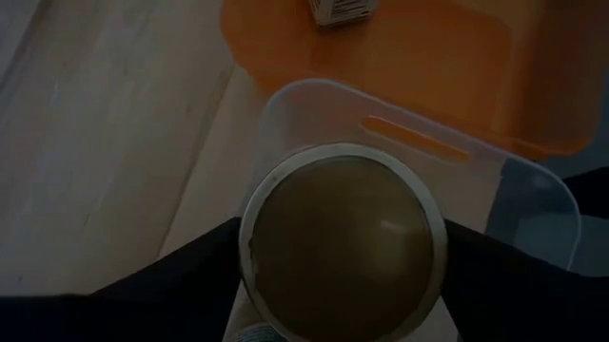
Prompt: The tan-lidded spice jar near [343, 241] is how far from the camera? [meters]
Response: 0.087 m

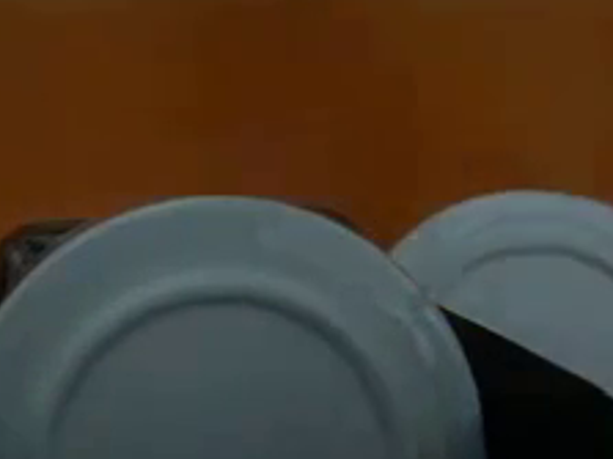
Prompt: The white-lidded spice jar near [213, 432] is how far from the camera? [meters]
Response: 0.076 m

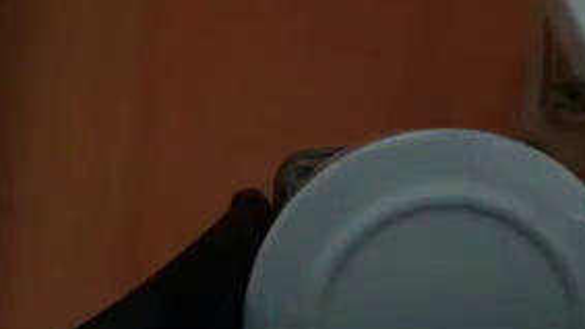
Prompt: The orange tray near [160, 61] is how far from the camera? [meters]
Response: 0.223 m

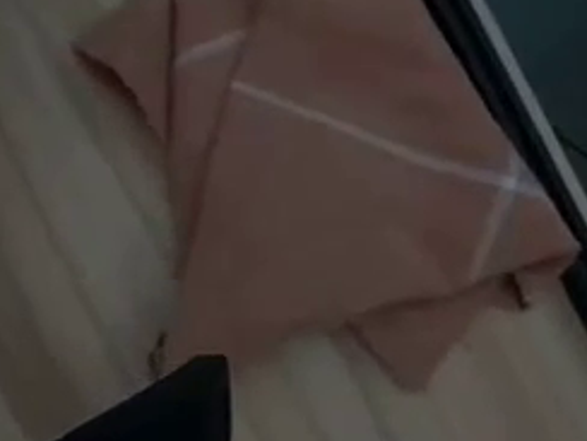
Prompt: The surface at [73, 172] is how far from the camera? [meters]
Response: 0.381 m

